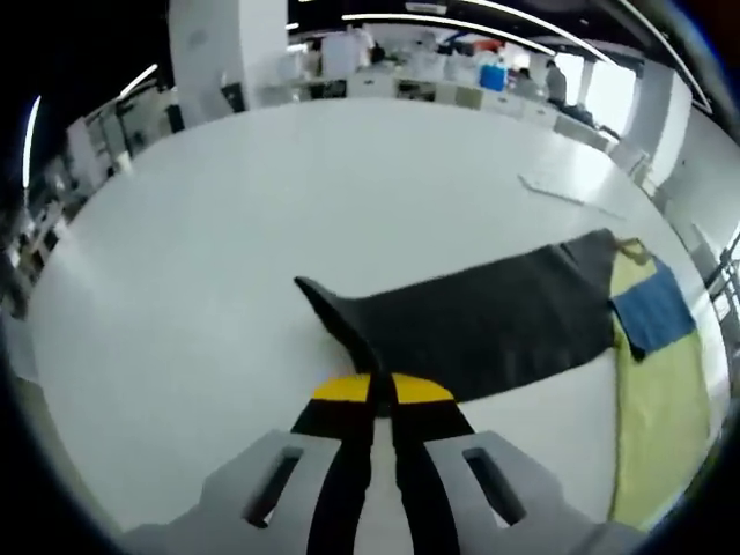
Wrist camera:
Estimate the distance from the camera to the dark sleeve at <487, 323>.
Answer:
It's about 17.8 centimetres away.
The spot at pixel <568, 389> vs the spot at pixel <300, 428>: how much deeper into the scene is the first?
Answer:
Approximately 7.1 centimetres.
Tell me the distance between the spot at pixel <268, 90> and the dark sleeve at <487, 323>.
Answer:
My estimate is 267.5 centimetres.
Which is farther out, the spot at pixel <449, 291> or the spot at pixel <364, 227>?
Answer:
The spot at pixel <364, 227> is the farther one.
